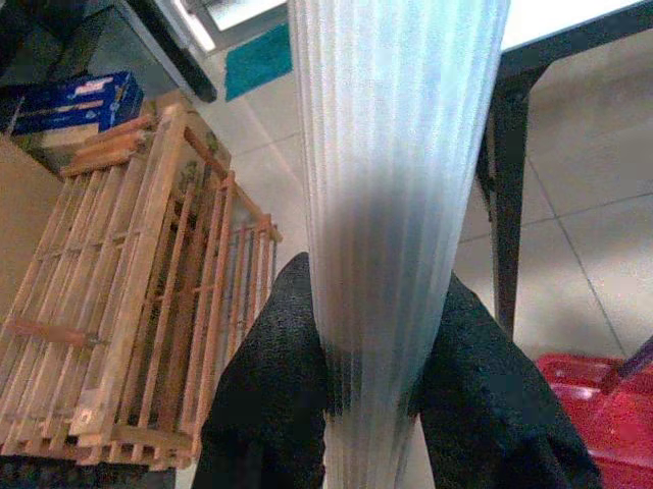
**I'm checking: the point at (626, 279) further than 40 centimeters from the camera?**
yes

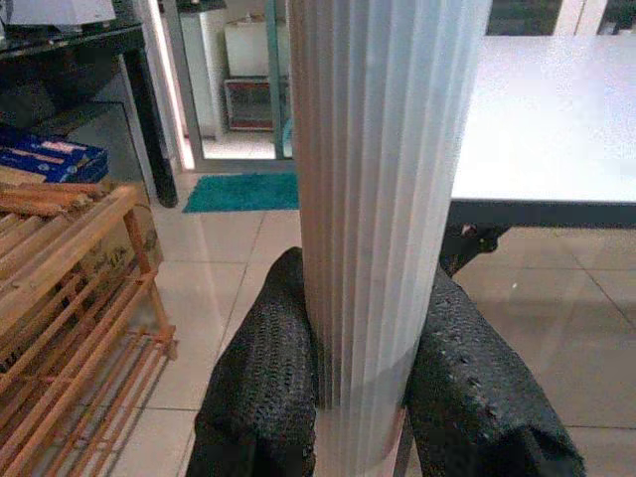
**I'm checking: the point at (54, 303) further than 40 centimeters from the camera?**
yes

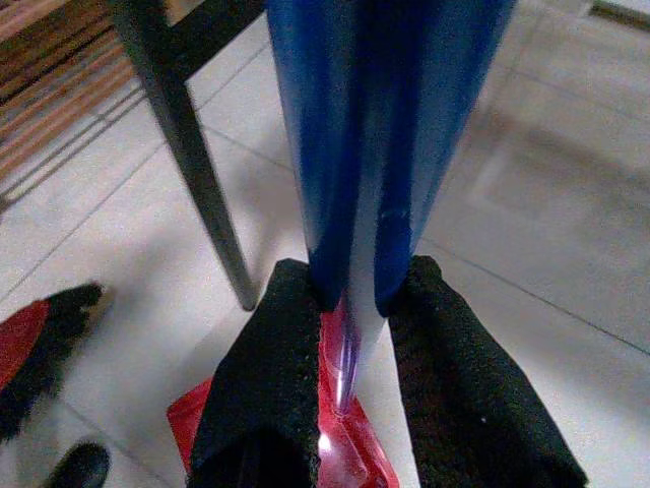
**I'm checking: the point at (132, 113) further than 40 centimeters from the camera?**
yes

